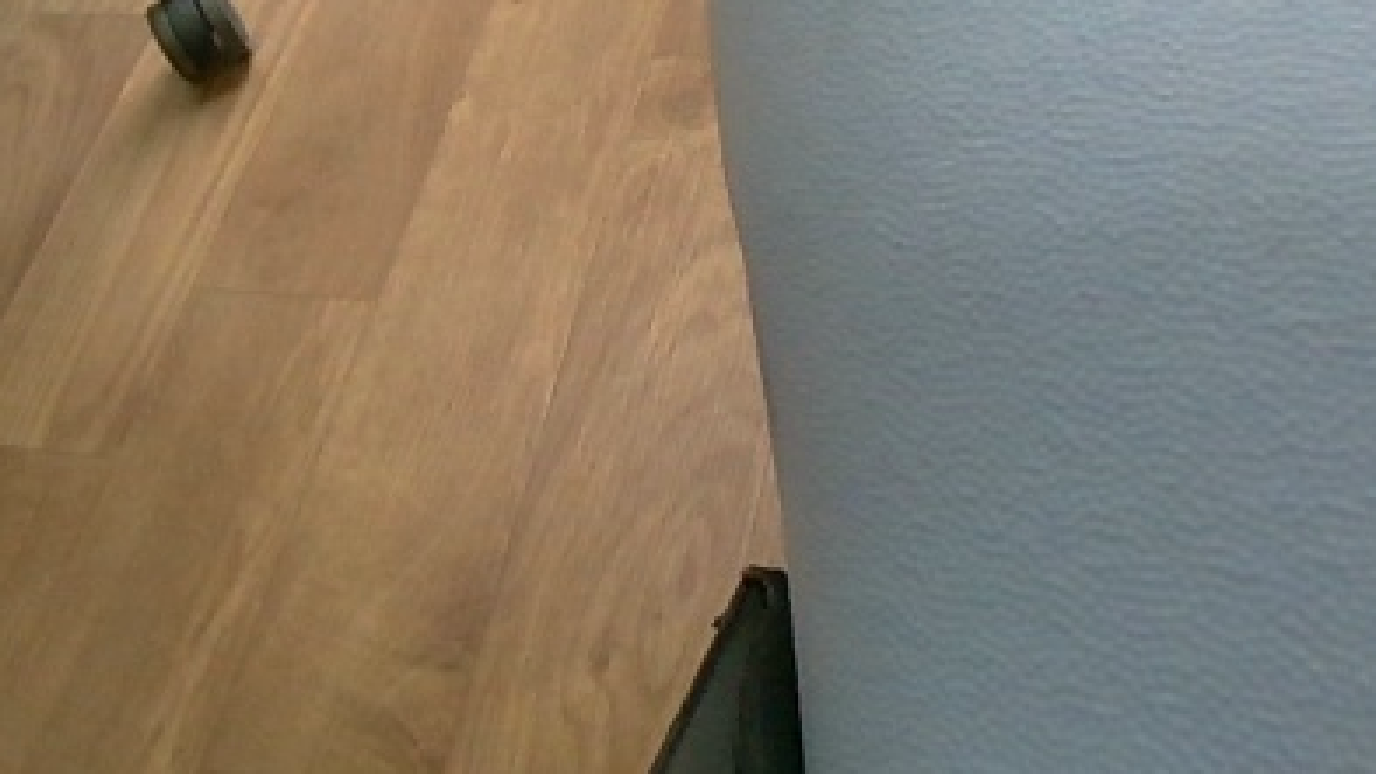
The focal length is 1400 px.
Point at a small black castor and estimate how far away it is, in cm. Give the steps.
Position in the image: (197, 29)
Endpoints: (162, 51), (234, 8)
Size in pixels = sqrt((234 - 162)**2 + (51 - 8)**2) = 84 px
True size ~ 4.8 cm
Depth = focal length * true size / size in pixels = 1400 * 4.8 / 84 = 80.0 cm
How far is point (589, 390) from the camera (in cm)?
64.9
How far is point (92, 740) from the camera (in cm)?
60.3
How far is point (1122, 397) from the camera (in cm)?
6.1
